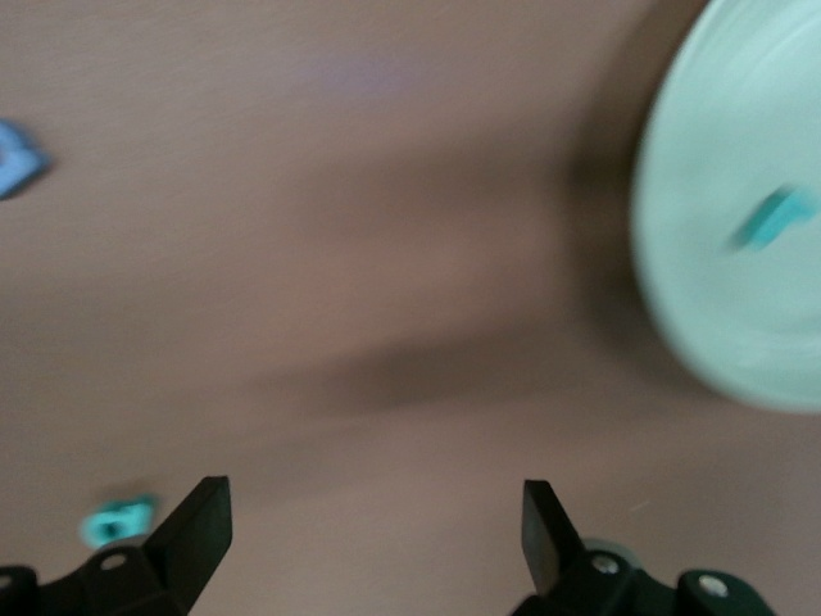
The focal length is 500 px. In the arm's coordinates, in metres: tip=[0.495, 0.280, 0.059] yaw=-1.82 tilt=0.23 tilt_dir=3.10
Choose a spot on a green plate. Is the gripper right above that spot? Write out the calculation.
Green plate: pixel (727, 173)
Spot straight below the gripper: (381, 392)
Error right in the picture ≈ 0.138 m
Error up in the picture ≈ 0.096 m
Picture right, in the arm's axes = (cos(yaw), sin(yaw)) = (cos(-1.82), sin(-1.82)) = (-0.247, -0.969)
Picture up, in the arm's axes = (-sin(yaw), cos(yaw)) = (0.969, -0.247)
Move = error right × picture right + error up × picture up = 0.138 × (-0.247, -0.969) + 0.096 × (0.969, -0.247) = (0.059, -0.157) m
New position = tip + move = (0.495, 0.280) + (0.059, -0.157) = (0.554, 0.123) m
Length of the move = √(0.059² + (-0.157)²) = 0.168 m
Lined up (within 0.02 m)? 0.168 ≥ 0.02, so no
